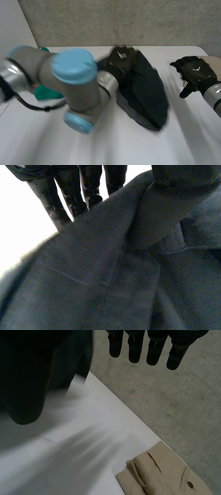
**Find the distance between pixel 14,240 and pixel 33,236. Use cm. No need to be exact.**
~7 cm

**Give an estimate of the distance between pixel 6,225 and pixel 16,208. Use cm. No need to be exact.**
8 cm or so.

**Could you tell me how far apart pixel 36,227 and pixel 44,223 really are in cm? No need to be exact.**
Approximately 4 cm.

